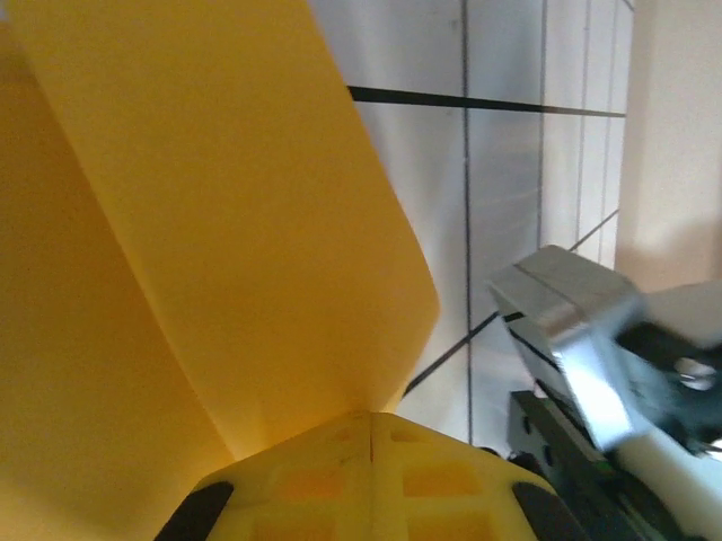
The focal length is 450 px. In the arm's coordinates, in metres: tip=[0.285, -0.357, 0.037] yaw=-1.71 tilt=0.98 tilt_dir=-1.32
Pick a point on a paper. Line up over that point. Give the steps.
Paper: pixel (227, 227)
Going straight down, the gripper lands at: (301, 412)
Gap right in the image: about -0.016 m
Gap up in the image: about 0.043 m
Image right, in the arm's axes = (cos(yaw), sin(yaw)) = (cos(-1.71), sin(-1.71)) = (-0.139, -0.990)
Image up, in the arm's axes = (-sin(yaw), cos(yaw)) = (0.990, -0.139)
Move = gap right * image right + gap up * image up = -0.016 * (-0.139, -0.990) + 0.043 * (0.990, -0.139) = (0.045, 0.010) m
Target = tip + move = (0.285, -0.357) + (0.045, 0.010) = (0.330, -0.347) m
Distance to move = sqrt(0.045^2 + 0.010^2) = 0.046 m
Lined up before the move (within 0.02 m)? 0.046 >= 0.02, so no
